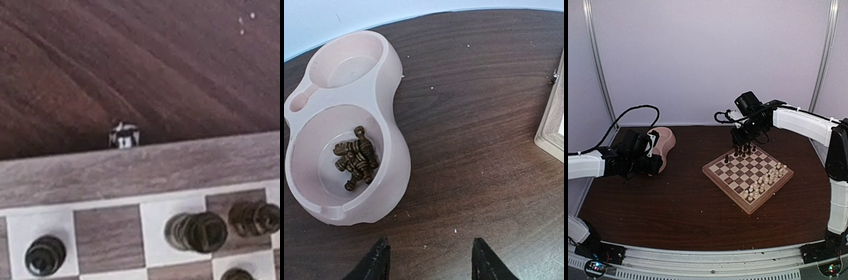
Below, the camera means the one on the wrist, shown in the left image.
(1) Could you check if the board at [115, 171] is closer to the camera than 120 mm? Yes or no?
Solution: no
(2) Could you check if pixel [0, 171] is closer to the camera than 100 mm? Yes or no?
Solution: no
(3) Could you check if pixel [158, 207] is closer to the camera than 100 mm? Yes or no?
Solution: no
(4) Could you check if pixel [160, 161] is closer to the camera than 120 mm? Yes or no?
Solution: no
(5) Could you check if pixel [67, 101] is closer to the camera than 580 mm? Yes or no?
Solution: yes
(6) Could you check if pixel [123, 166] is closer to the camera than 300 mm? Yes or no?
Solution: yes
